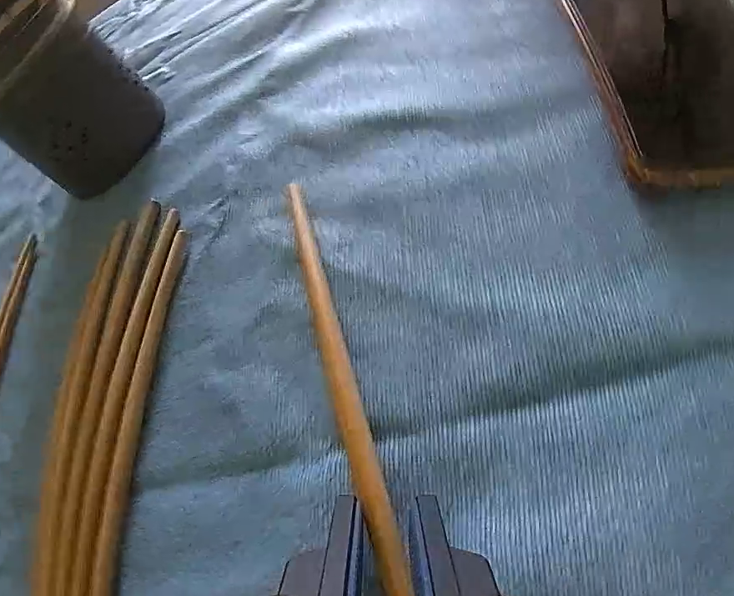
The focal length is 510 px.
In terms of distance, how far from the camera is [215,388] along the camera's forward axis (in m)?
0.167

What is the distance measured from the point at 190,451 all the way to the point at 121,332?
6.9 cm

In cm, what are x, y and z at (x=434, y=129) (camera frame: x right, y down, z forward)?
(2.4, -6.3, 18.3)

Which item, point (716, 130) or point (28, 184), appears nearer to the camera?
point (716, 130)

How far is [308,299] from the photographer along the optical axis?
0.166 m

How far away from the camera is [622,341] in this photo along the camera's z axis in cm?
12.4

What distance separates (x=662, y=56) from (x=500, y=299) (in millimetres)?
118

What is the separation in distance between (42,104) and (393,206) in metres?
0.177

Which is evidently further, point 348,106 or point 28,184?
point 28,184

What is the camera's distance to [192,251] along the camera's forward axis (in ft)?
0.661

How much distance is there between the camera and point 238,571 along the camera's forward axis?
13.4cm

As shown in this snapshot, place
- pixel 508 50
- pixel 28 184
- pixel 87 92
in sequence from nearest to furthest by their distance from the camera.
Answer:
pixel 508 50, pixel 87 92, pixel 28 184

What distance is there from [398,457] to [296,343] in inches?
2.01

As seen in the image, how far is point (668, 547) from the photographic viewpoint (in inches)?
3.79

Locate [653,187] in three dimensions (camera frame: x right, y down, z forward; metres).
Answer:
(0.089, -0.038, 0.141)

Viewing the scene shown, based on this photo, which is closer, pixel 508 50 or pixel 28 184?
pixel 508 50

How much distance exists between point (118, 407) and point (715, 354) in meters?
0.201

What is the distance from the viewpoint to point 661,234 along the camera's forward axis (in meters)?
0.133

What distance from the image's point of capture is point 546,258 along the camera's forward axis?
14.4 centimetres

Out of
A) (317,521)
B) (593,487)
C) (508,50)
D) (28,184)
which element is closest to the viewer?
(593,487)

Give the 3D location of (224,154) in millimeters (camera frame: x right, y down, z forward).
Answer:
(-64, -67, 222)

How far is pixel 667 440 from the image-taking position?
10.8cm

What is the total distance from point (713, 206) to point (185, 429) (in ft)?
0.616
